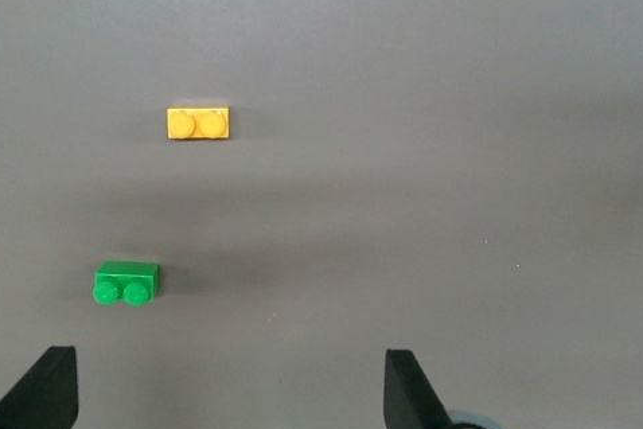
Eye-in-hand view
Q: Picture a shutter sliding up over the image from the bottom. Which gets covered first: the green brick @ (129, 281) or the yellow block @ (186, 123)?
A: The green brick.
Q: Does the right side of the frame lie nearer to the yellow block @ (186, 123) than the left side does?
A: No.
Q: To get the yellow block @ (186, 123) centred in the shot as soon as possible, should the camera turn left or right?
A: Left.
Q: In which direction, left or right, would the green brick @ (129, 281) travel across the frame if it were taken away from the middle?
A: Left.
